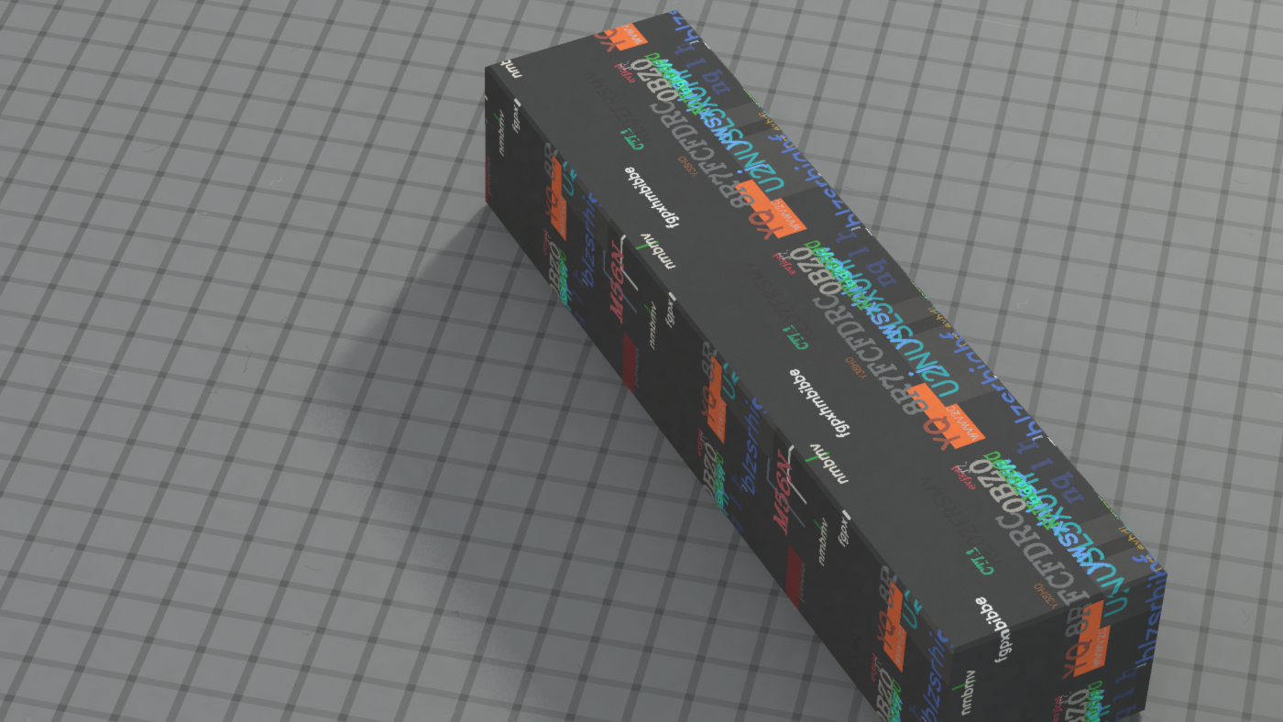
* **camera range to the box near (817, 388):** 77.1cm
* **depth reading for the spot at pixel (597, 274):** 82.4cm
* **the spot at pixel (984, 613) distance to camera:** 72.5cm
* **the box near (817, 388) to the spot at pixel (284, 388) dist:** 12.6cm
* **the spot at pixel (814, 419) depth:** 76.4cm
* **the spot at pixel (773, 605) camera distance:** 78.2cm
* **distance camera to the spot at pixel (553, 522):** 79.8cm
* **depth at the spot at pixel (105, 356):** 83.3cm
